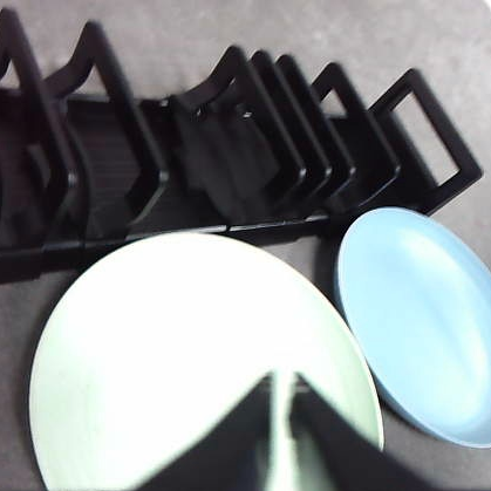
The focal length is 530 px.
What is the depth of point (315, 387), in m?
0.339
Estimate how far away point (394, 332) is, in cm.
41.3
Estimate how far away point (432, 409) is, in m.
0.392
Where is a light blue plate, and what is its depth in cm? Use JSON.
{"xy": [431, 319], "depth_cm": 44.4}
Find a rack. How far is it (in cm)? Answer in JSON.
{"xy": [33, 178], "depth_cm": 29.3}
